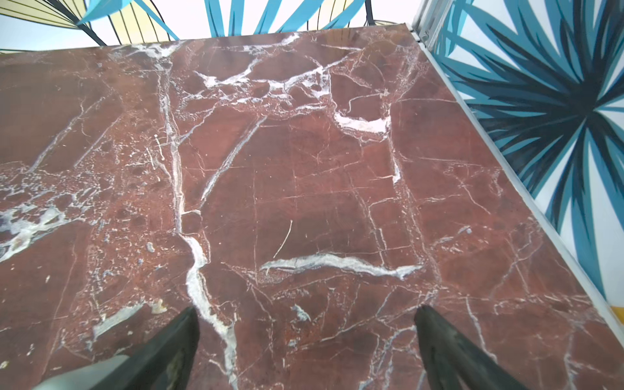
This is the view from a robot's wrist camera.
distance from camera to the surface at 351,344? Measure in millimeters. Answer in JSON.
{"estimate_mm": 156}
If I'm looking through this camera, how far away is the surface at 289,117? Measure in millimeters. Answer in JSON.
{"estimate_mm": 256}
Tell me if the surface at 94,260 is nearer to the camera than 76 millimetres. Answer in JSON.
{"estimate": false}
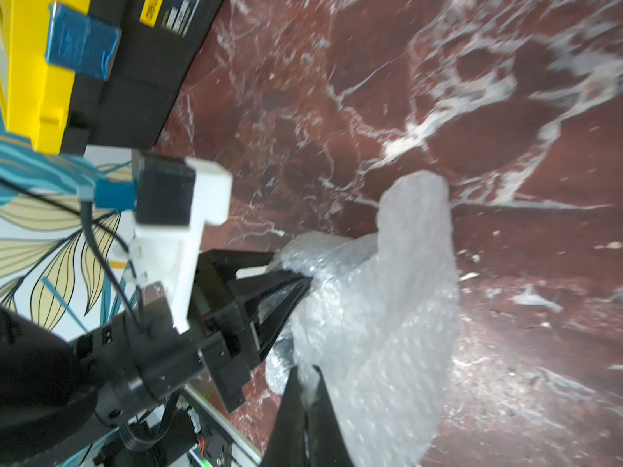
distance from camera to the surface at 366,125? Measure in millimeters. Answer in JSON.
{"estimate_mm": 238}
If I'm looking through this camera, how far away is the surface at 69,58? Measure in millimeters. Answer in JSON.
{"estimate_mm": 277}
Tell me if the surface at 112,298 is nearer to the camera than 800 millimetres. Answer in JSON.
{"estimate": true}
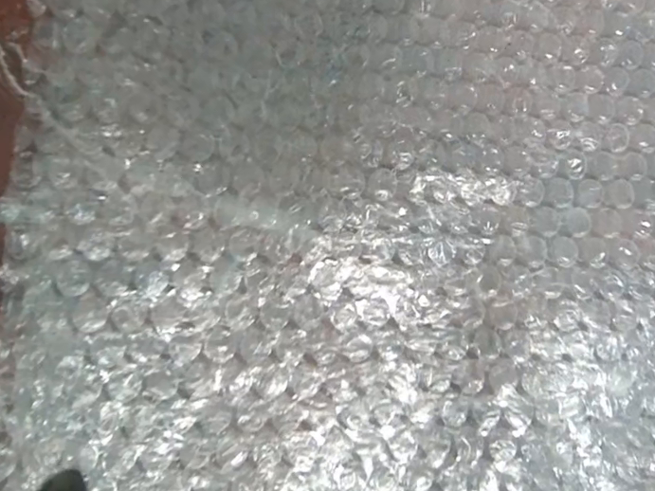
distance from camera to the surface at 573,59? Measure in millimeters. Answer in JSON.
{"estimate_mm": 208}
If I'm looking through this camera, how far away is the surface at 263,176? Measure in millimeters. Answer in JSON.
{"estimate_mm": 203}
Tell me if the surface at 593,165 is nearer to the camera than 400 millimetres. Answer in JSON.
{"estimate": true}
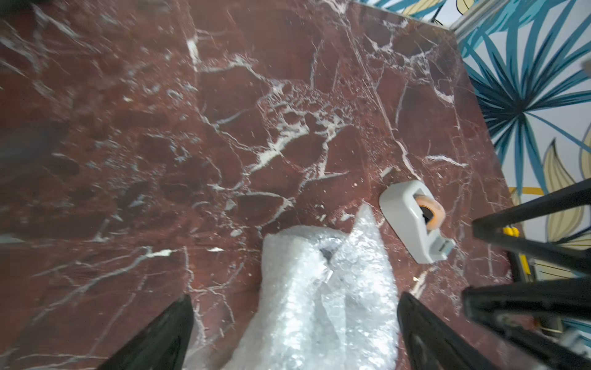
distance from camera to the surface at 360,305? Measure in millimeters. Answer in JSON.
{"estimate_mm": 184}
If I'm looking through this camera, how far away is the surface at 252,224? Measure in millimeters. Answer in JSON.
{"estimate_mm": 254}
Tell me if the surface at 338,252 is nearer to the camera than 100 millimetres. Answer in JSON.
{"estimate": false}
